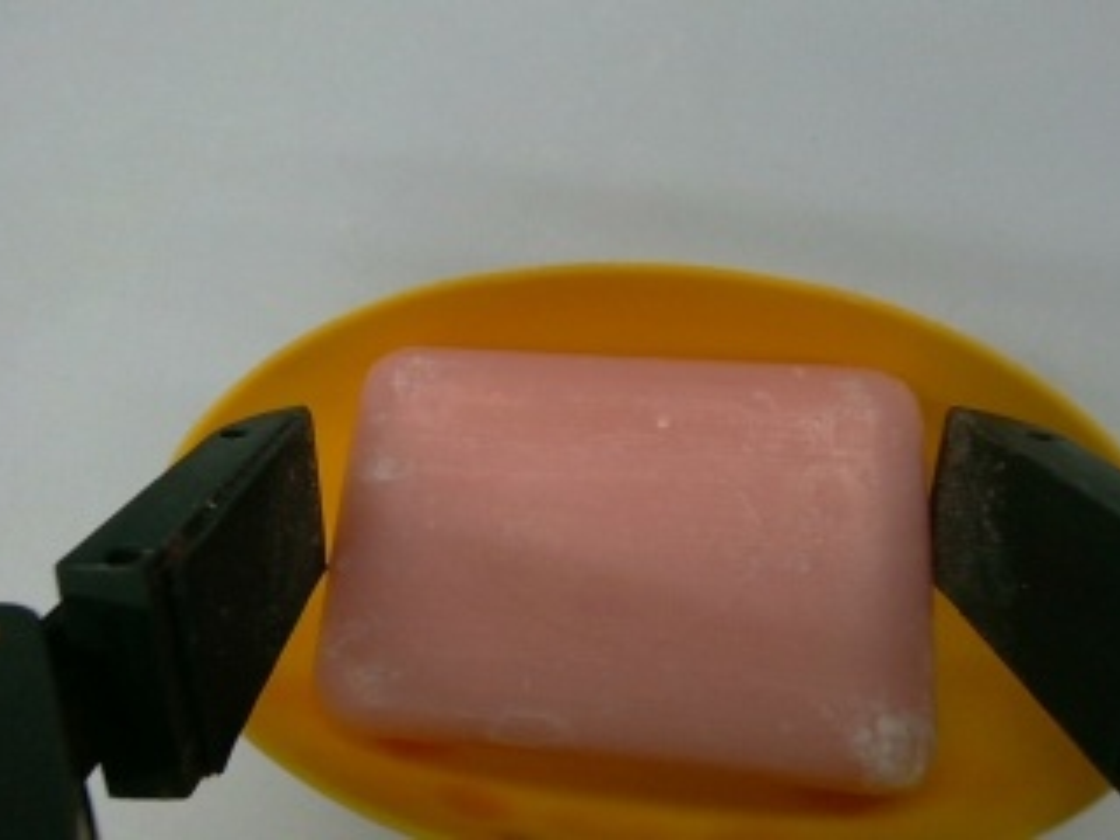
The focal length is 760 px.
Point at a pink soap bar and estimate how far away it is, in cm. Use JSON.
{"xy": [628, 579], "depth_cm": 9.1}
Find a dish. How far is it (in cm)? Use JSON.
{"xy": [757, 323], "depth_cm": 10.2}
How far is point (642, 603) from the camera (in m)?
0.090
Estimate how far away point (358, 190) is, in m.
0.185
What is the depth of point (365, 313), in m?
0.092
